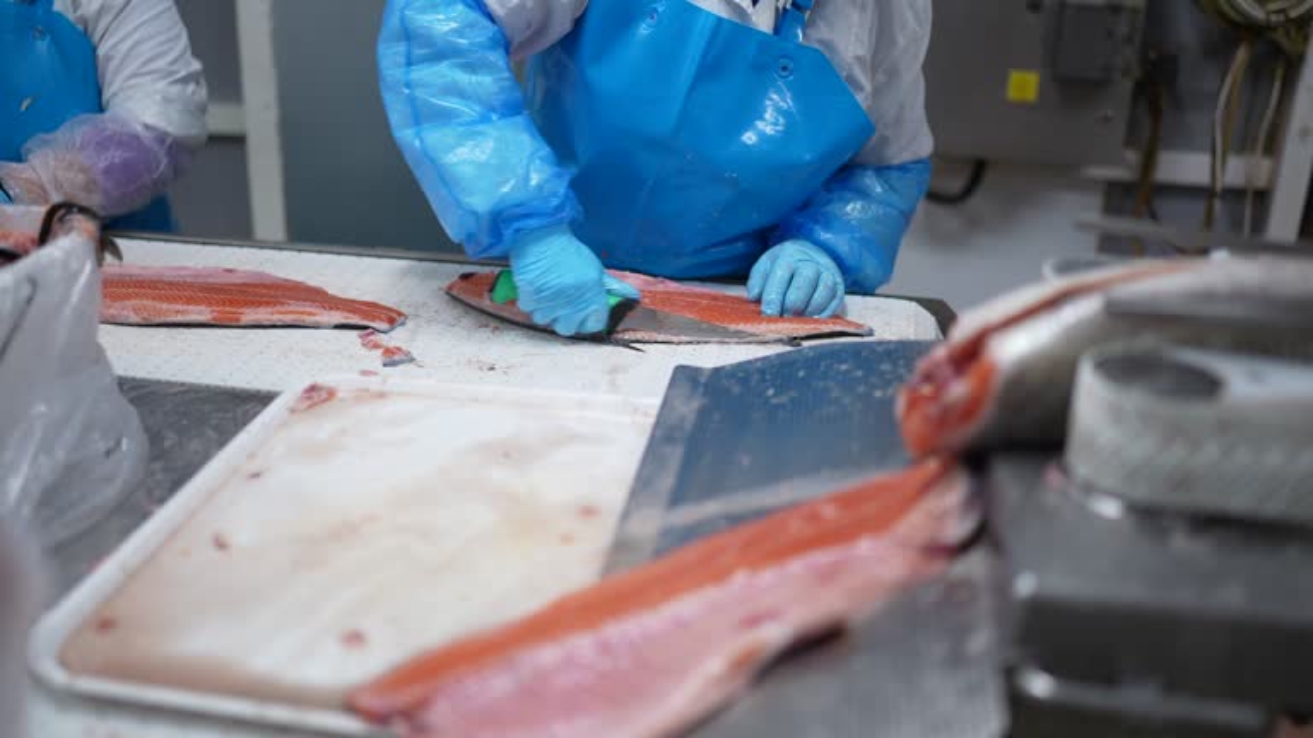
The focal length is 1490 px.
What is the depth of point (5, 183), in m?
1.99
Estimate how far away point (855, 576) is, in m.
1.09
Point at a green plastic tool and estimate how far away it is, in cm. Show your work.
Pixel: (513, 291)
Edges: (493, 287), (626, 301)
Apparent size = √((626 - 493)² + (301 - 287)²) = 134 px
Actual size ≈ 16.0 cm
Distance = focal length × actual size / apparent size = 1490 × 16.0 / 134 = 177.9 cm
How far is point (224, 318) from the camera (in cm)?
166.8
